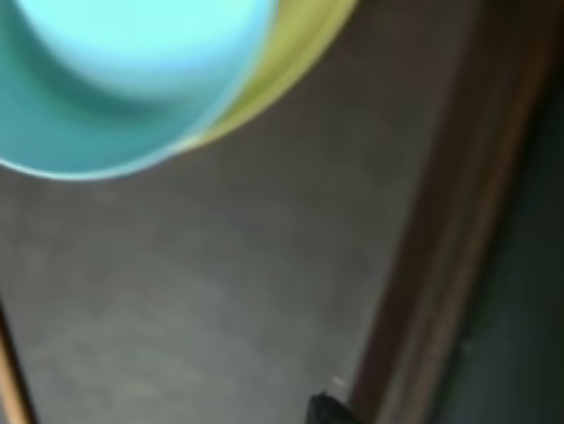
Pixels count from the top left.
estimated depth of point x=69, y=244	269 mm.
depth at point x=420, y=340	258 mm.
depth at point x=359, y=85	248 mm.
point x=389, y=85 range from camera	247 mm.
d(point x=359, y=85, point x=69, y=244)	115 mm.
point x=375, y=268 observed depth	257 mm.
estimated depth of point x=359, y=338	261 mm.
